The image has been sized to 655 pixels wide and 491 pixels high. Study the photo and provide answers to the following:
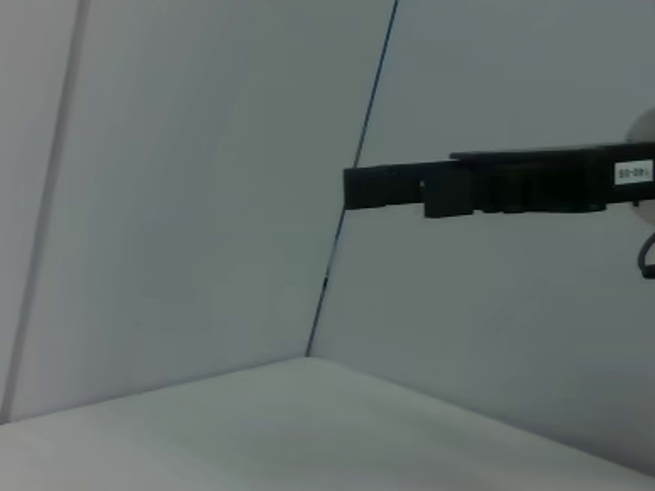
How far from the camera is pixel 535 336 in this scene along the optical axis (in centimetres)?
89.5

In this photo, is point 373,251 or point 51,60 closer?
point 51,60

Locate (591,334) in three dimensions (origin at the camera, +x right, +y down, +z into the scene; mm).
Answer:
(217, 74, 877)

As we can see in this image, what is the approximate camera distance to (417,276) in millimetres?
933

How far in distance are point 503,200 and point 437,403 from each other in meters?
0.45

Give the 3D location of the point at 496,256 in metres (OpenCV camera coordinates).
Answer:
(0.145, 0.010, 0.905)

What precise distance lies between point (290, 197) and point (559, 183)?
39.0 cm

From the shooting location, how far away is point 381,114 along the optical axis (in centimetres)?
93.8

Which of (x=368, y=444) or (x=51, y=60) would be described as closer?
(x=51, y=60)

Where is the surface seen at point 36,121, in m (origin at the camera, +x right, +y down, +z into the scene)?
(-0.160, -0.069, 0.560)

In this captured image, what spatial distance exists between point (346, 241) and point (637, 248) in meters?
0.25

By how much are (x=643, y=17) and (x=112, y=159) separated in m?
0.46

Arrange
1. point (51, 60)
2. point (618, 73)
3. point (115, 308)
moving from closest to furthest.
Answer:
point (51, 60) < point (115, 308) < point (618, 73)

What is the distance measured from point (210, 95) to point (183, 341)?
0.19m

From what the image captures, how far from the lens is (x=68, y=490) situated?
0.54m

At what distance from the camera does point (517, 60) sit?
88.9 centimetres

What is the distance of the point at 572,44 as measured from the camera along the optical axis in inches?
34.30

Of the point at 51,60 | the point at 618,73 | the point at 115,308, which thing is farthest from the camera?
the point at 618,73

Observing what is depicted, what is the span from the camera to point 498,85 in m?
0.90

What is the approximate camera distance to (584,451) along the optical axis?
2.894 ft

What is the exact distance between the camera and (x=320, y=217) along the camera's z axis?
2.979 feet

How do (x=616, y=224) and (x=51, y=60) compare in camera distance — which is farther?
(x=616, y=224)

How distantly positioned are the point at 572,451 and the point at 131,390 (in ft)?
1.23
